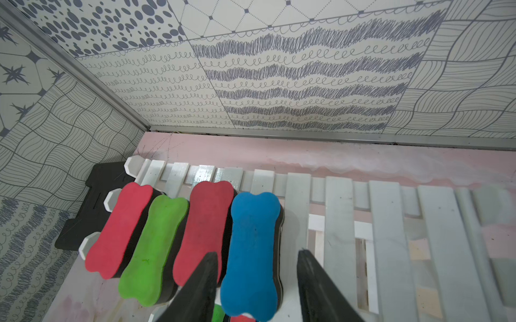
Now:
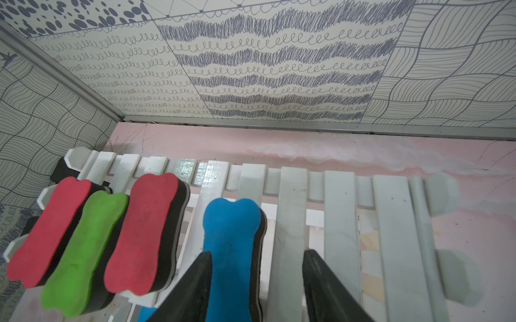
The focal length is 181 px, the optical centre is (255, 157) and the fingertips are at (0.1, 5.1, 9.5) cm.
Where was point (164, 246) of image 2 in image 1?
[225, 246]
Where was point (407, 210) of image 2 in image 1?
[456, 220]
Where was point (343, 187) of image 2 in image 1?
[390, 197]
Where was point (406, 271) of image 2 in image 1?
[460, 279]
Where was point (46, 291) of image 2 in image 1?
[123, 282]
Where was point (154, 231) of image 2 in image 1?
[215, 233]
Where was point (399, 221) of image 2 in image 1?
[449, 229]
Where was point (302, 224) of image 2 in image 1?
[351, 230]
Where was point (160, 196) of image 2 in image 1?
[218, 201]
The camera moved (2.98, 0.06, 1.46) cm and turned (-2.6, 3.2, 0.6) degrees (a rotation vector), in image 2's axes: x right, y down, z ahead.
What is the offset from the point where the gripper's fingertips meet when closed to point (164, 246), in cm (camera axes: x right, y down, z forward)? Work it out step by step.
Match in image 1: (225, 246)
Lens distortion: small
Without the rotation = (225, 246) rotated by (2.6, -3.2, -0.6) degrees = (216, 237)
Disparity in x = 216 − 164 = 52 px
Pixels from centre = 216 − 255 = -39 px
Depth = (focal length × move right − pixels from centre × move ahead) / disparity = (181 × 2.98 − (-39) × 1.46) / 52 = (539.38 − (-56.94)) / 52 = 596.32 / 52 = 11.5 cm
Right of the camera ≈ -5.8 cm
Down from the camera ≈ 5.3 cm
From the fingertips = (right, down, depth) − fingertips = (-5.8, 5.3, 11.5) − (0.1, 5.1, 9.5) = (-5.9, 0.2, 2.0) cm
Between the fingers? no
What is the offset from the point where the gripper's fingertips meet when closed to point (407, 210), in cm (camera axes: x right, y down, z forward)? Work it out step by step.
Match in image 1: (456, 220)
Lens distortion: small
Without the rotation = (456, 220) rotated by (2.6, -3.2, -0.6) degrees = (433, 206)
Disparity in x = 433 − 407 = 26 px
Pixels from centre = 433 − 255 = 178 px
Depth = (focal length × move right − pixels from centre × move ahead) / disparity = (181 × 2.98 − 178 × 1.46) / 26 = (539.38 − 259.88) / 26 = 279.5 / 26 = 10.8 cm
Right of the camera = (x − centre x) × depth / focal length = (407 − 255) × 10.8 / 181 = 9.1 cm
Down from the camera = (y − centre y) × depth / focal length = (210 − 157) × 10.8 / 181 = 3.2 cm
From the fingertips = (right, down, depth) − fingertips = (9.1, 3.2, 10.8) − (0.1, 5.1, 9.5) = (9.0, -1.9, 1.3) cm
Between the fingers? no
